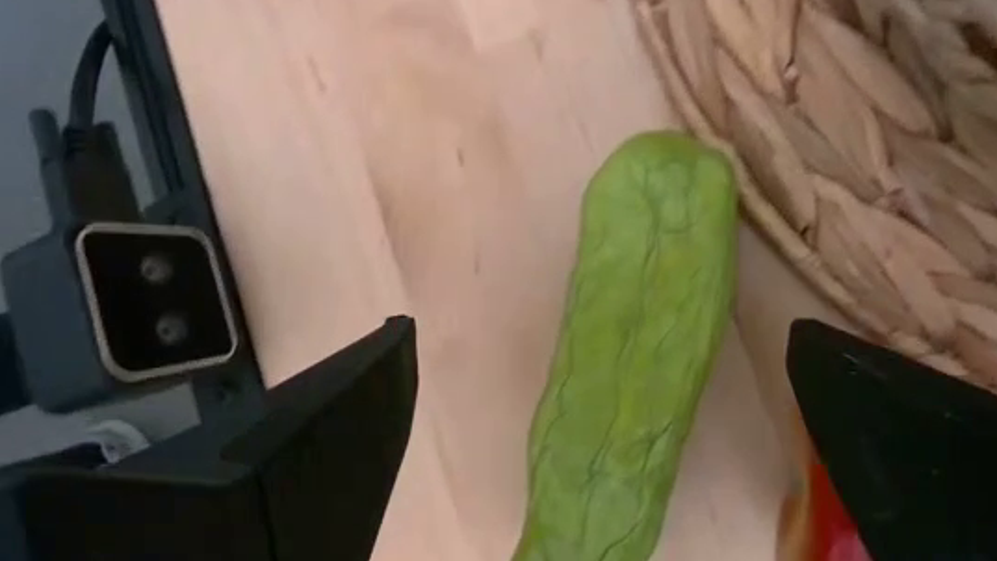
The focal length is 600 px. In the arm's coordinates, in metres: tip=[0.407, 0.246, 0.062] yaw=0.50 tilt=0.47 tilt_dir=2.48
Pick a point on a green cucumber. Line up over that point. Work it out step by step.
Green cucumber: pixel (654, 272)
Going straight down, the gripper lands at: (629, 325)
Gap right in the image ~ 0.007 m
Gap up in the image ~ 0.012 m
Image right, in the arm's axes = (cos(yaw), sin(yaw)) = (cos(0.50), sin(0.50)) = (0.878, 0.479)
Image up, in the arm's axes = (-sin(yaw), cos(yaw)) = (-0.479, 0.878)
Move = gap right * image right + gap up * image up = 0.007 * (0.878, 0.479) + 0.012 * (-0.479, 0.878) = (0.000, 0.014) m
Goal = tip + move = (0.407, 0.246) + (0.000, 0.014) = (0.407, 0.260) m
Length of the move = sqrt(0.000**2 + 0.014**2) = 0.014 m
Lined up before the move (within 0.02 m)? 0.014 < 0.02, so yes
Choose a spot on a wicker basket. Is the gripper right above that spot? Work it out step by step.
Wicker basket: pixel (945, 171)
Going straight down, the gripper lands at: (629, 325)
Gap right in the image ~ 0.080 m
Gap up in the image ~ 0.038 m
Image right, in the arm's axes = (cos(yaw), sin(yaw)) = (cos(0.50), sin(0.50)) = (0.878, 0.479)
Image up, in the arm's axes = (-sin(yaw), cos(yaw)) = (-0.479, 0.878)
Move = gap right * image right + gap up * image up = 0.080 * (0.878, 0.479) + 0.038 * (-0.479, 0.878) = (0.052, 0.072) m
Goal = tip + move = (0.407, 0.246) + (0.052, 0.072) = (0.459, 0.318) m
Length of the move = sqrt(0.052**2 + 0.072**2) = 0.089 m
Lined up (within 0.02 m)? 0.089 >= 0.02, so no
